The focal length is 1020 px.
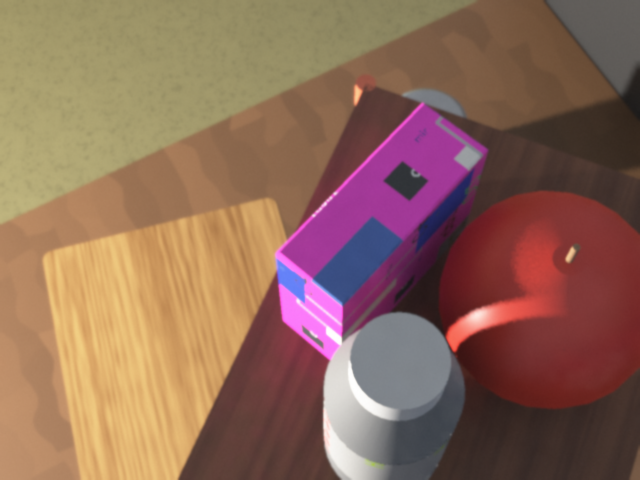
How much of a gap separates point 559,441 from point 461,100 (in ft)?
2.059

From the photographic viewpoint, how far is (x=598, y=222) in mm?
351

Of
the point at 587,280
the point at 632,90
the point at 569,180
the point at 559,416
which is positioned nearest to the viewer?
the point at 587,280

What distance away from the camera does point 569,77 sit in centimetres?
98.9

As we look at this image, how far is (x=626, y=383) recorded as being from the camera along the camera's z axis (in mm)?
399

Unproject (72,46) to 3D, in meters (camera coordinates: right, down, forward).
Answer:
(-0.495, -0.387, 2.044)

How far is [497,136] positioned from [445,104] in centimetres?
39.6

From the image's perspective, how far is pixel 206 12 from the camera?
2.076 metres

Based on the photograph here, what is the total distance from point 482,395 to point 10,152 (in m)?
1.694

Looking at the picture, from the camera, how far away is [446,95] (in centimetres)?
83.9

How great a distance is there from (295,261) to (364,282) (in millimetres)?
24

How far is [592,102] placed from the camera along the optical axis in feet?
3.207

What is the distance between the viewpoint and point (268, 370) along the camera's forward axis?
15.83 inches

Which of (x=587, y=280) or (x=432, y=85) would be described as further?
(x=432, y=85)

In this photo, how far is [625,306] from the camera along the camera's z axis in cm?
34.1

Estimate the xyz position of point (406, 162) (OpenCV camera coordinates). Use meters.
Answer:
(0.031, -0.027, 0.362)

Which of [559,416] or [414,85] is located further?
[414,85]

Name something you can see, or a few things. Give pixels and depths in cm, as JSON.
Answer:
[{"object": "bottle", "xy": [391, 400], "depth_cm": 29.8}]
